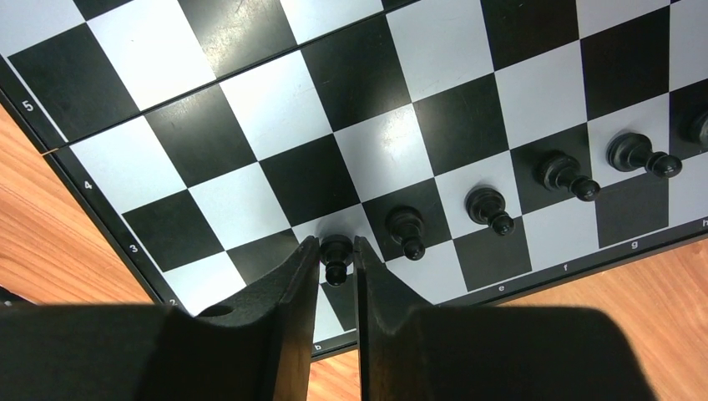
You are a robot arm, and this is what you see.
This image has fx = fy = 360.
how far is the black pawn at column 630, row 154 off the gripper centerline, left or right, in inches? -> 4.5 in right
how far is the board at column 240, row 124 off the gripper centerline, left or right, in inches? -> 1.4 in left
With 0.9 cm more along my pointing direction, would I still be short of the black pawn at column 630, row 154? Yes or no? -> yes
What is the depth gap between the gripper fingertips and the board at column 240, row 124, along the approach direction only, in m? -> approximately 0.026 m
